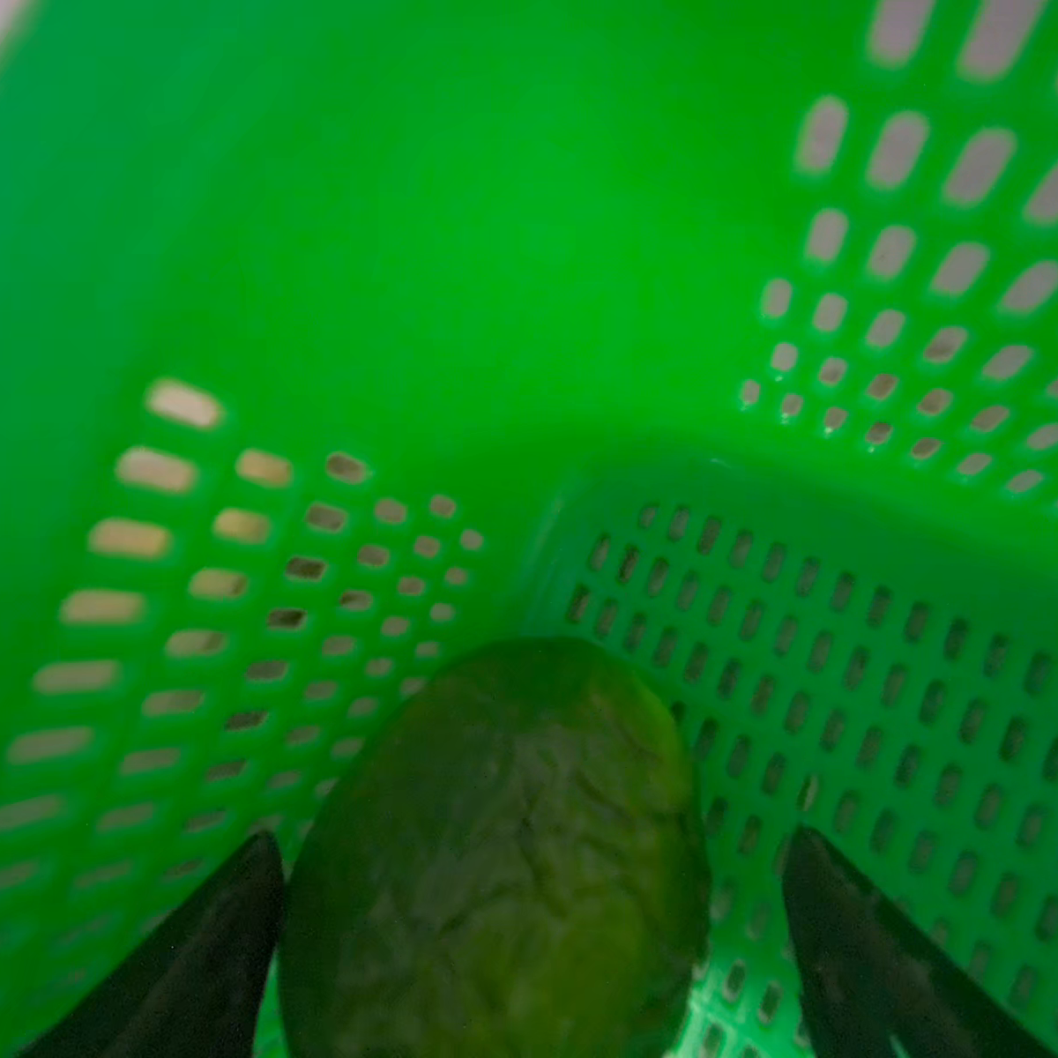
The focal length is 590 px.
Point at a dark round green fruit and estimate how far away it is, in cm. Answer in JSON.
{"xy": [497, 883], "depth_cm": 7.6}
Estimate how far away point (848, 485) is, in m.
0.111
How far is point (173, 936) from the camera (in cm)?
7.1
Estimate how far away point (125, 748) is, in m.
0.079
